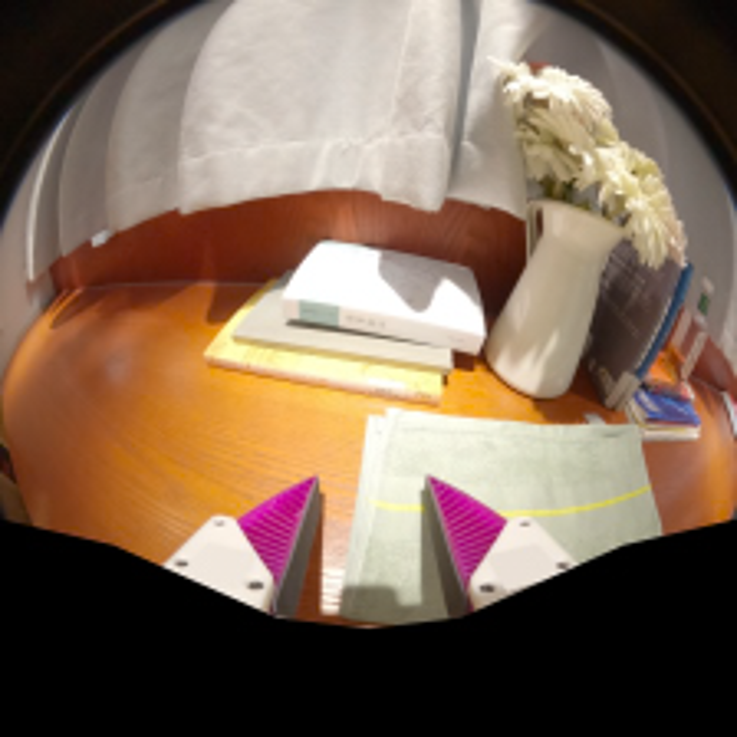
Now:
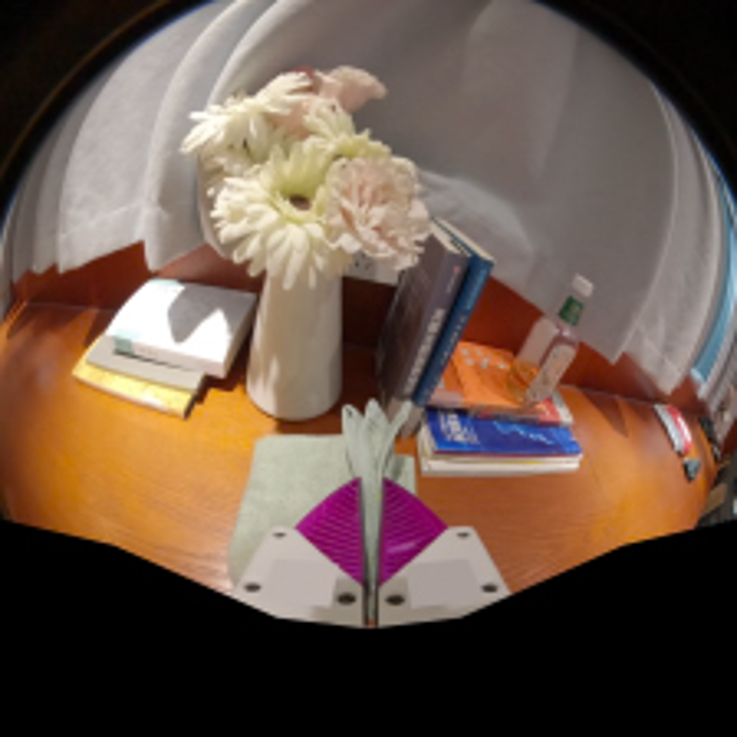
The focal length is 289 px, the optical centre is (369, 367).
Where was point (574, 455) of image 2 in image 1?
[696, 426]
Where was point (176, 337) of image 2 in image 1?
[411, 304]
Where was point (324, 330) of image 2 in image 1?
[592, 306]
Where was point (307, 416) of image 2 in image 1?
[559, 394]
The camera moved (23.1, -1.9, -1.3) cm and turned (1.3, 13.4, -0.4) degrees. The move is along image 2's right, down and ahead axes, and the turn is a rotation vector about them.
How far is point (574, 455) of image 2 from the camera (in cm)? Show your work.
Match in image 1: (696, 426)
Lens distortion: too large to triangulate
Estimated depth ≈ 36.1 cm
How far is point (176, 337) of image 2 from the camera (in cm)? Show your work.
Match in image 1: (411, 304)
Lens distortion: too large to triangulate
Estimated depth ≈ 31.7 cm
